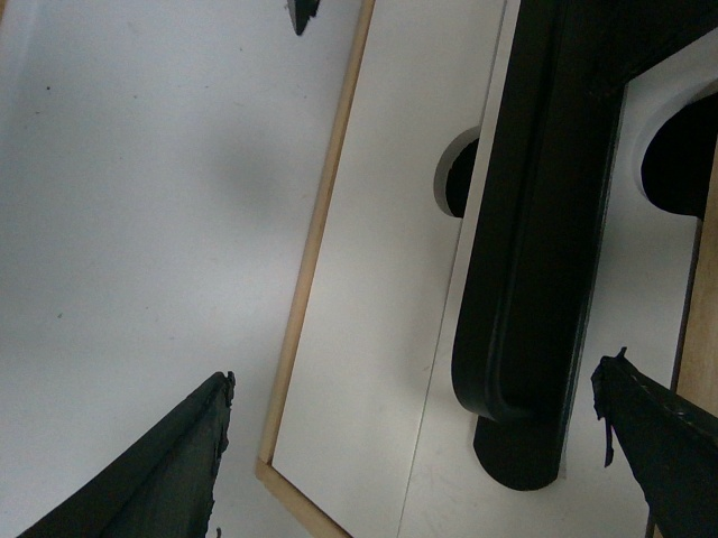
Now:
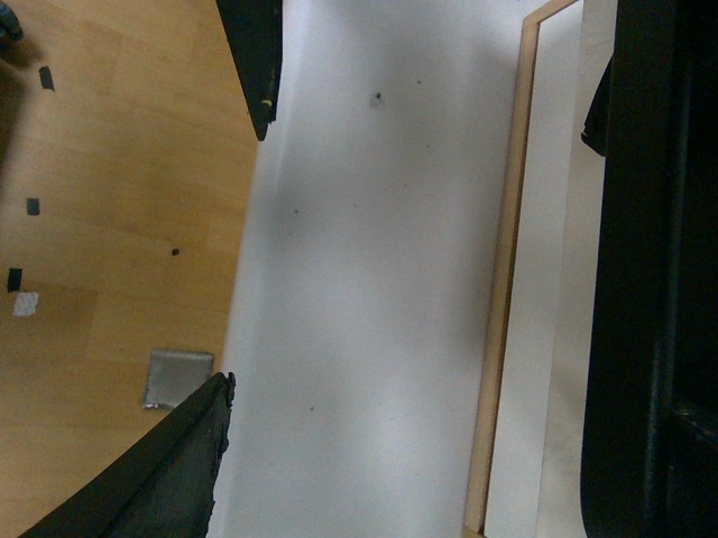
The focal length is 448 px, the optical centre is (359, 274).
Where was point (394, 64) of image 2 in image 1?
out of view
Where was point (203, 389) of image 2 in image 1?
on the gripper
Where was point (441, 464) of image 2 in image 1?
hidden
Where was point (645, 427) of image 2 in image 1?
on the gripper
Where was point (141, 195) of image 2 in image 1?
out of view
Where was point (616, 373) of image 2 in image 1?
on the gripper
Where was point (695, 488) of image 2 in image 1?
on the gripper
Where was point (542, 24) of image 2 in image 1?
out of view
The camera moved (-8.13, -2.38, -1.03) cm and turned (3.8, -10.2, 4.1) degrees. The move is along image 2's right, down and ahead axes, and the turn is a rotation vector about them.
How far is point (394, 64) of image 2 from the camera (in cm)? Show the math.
Same point in image 1: out of view, so can't triangulate
Estimated depth: about 27.4 cm
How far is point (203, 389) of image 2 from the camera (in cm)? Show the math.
Same point in image 1: it moves with the camera, so can't triangulate
Estimated depth: about 9.2 cm
